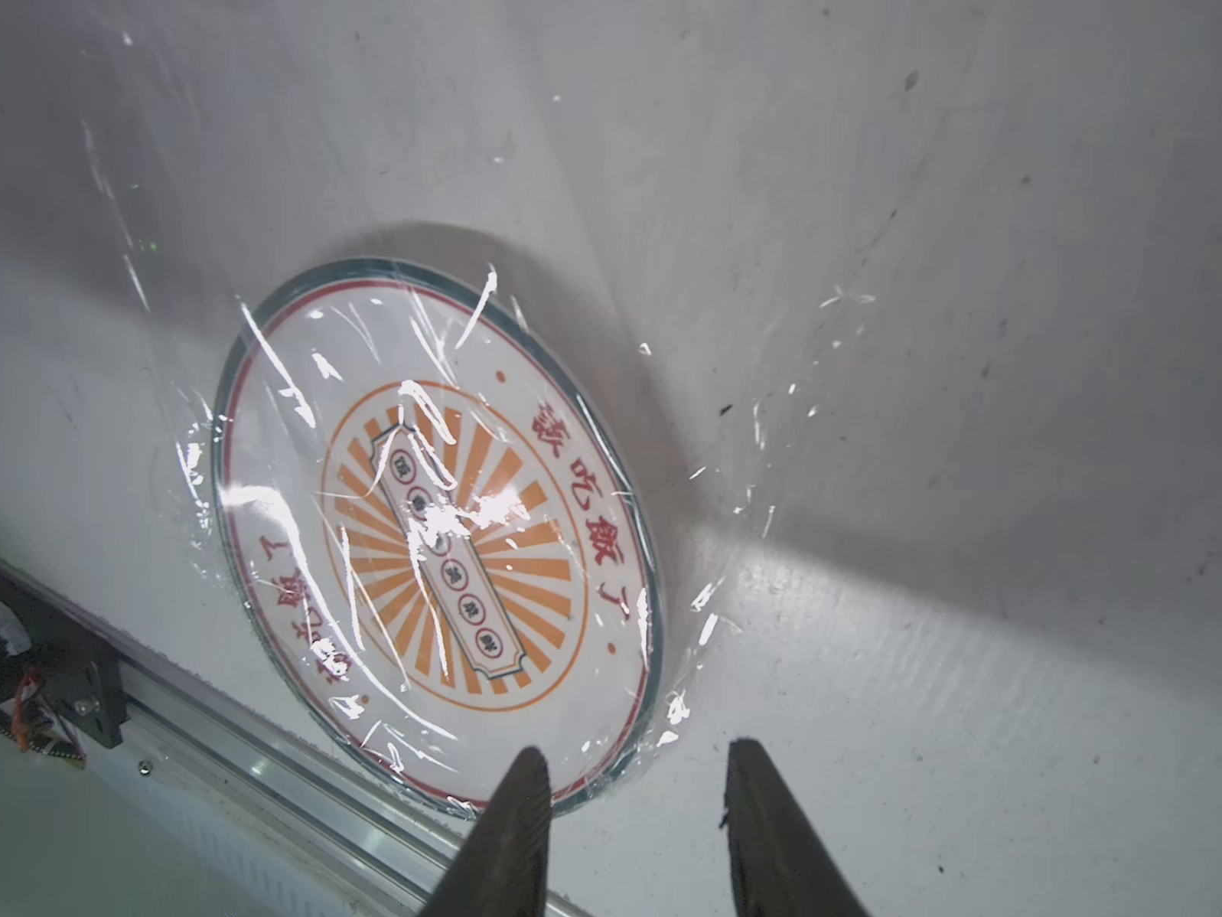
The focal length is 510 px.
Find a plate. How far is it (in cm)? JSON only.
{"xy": [438, 540], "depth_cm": 17.3}
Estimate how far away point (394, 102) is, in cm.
14.2
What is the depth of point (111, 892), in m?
0.387
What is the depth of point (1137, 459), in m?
0.104
